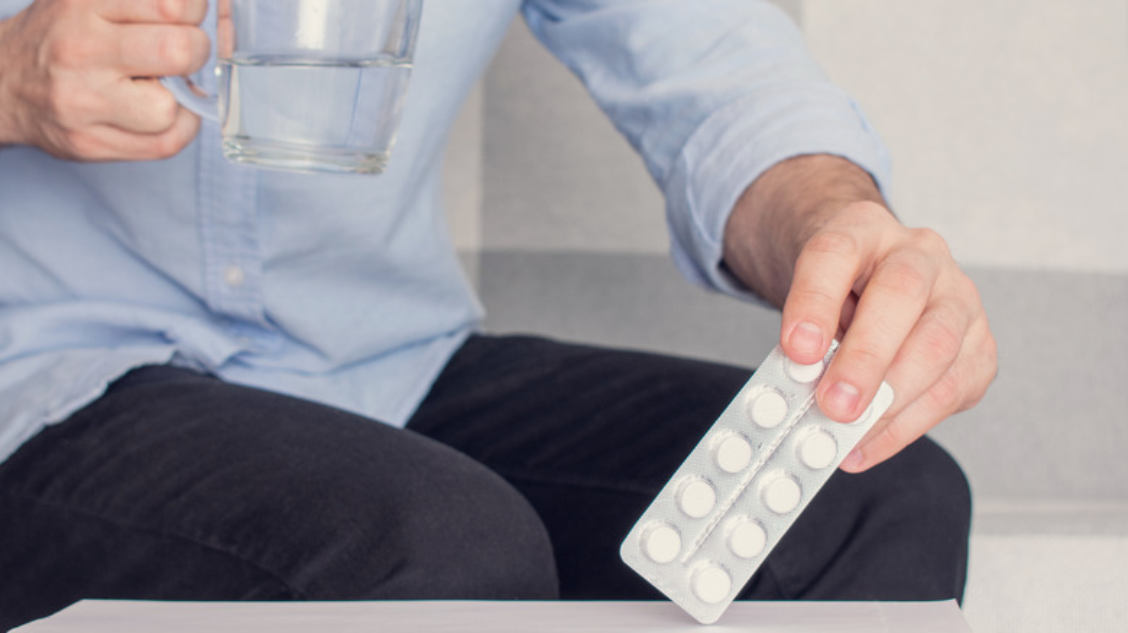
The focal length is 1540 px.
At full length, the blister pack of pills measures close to 0.089 metres.
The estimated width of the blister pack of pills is 0.036 metres.
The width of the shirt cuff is 0.094 metres.
